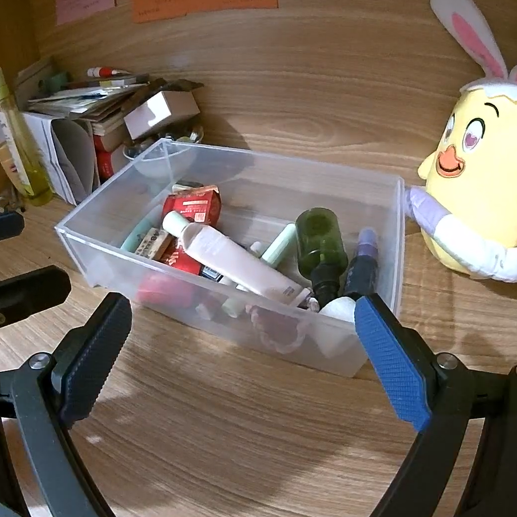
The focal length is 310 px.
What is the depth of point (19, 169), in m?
0.361
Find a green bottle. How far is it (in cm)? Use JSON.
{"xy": [321, 236], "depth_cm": 24.6}
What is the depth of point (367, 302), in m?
0.101
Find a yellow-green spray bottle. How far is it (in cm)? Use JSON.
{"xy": [18, 139], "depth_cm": 33.6}
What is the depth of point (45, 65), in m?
0.421
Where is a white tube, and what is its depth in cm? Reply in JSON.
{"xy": [237, 259], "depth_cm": 24.8}
